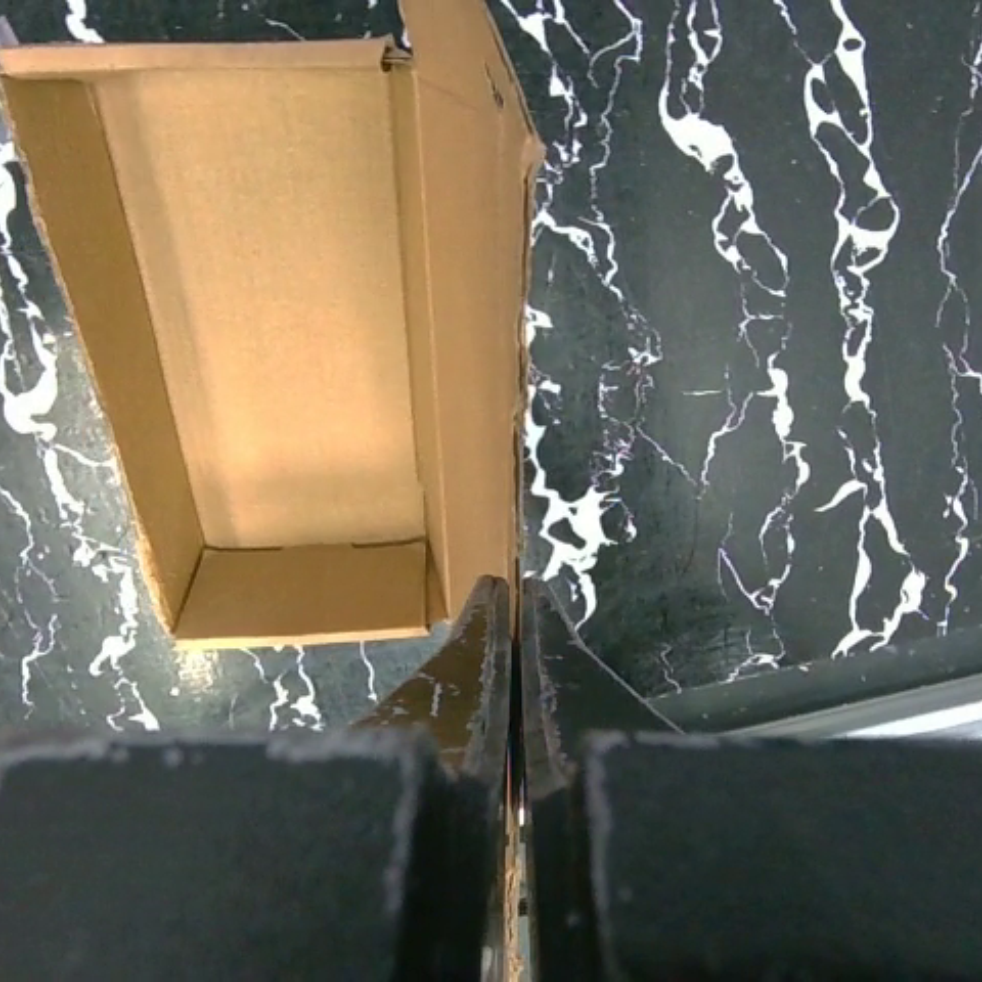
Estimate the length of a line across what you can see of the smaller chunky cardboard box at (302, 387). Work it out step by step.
True span ≈ 18.5 cm
Edges: (261, 45), (333, 638)
Apparent span = √((333 - 261)² + (638 - 45)²) = 597 px
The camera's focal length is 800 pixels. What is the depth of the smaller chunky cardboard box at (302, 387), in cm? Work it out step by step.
Distance from the camera = focal length × true span / apparent span = 800 × 18.5 / 597 = 24.8 cm
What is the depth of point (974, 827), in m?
0.03
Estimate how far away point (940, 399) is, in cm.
34.1
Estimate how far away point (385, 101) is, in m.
0.25
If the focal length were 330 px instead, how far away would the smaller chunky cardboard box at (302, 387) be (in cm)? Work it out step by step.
Distance from the camera = focal length × true span / apparent span = 330 × 18.5 / 597 = 10.2 cm
